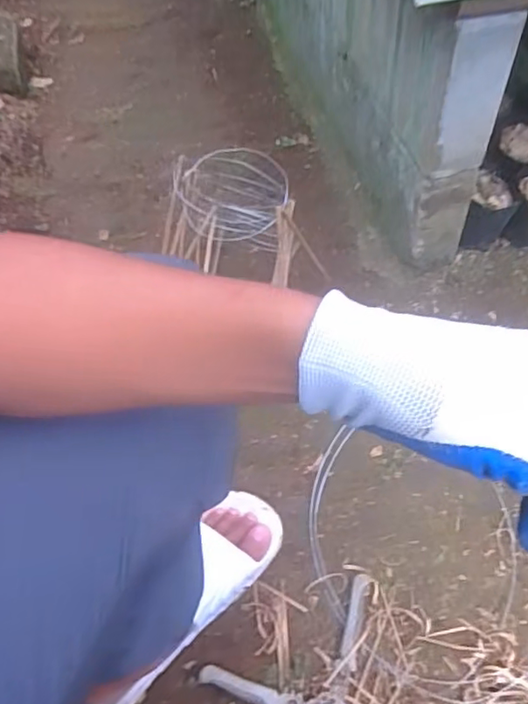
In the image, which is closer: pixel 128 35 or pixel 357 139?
pixel 357 139

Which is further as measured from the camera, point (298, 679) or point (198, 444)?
point (298, 679)

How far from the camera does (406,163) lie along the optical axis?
0.720 m

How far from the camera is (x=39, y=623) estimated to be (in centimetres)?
39.9

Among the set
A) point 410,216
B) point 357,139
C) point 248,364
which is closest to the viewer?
point 248,364

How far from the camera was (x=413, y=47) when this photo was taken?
0.601 metres

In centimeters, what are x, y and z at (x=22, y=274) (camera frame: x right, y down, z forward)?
(-11.9, -3.9, 30.4)

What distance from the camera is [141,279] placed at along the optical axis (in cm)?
28.5

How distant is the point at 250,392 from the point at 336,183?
2.460 ft

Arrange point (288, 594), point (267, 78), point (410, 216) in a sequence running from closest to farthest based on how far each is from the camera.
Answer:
1. point (288, 594)
2. point (410, 216)
3. point (267, 78)

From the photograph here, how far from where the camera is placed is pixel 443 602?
2.141 feet

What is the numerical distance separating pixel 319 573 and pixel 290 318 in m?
0.519

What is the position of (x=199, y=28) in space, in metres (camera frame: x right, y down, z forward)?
(-0.125, -0.660, 1.181)

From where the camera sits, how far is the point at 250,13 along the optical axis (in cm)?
118.9

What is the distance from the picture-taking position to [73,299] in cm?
29.3

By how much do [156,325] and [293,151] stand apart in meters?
0.807

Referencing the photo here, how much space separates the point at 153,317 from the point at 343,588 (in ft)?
1.670

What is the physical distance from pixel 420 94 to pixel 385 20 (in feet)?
0.366

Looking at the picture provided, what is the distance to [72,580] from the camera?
40.5 cm

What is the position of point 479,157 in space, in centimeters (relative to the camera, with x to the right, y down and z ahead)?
(25.5, -22.8, 64.8)

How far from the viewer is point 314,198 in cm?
96.2

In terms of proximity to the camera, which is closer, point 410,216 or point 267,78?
point 410,216

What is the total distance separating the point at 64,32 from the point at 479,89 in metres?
0.992
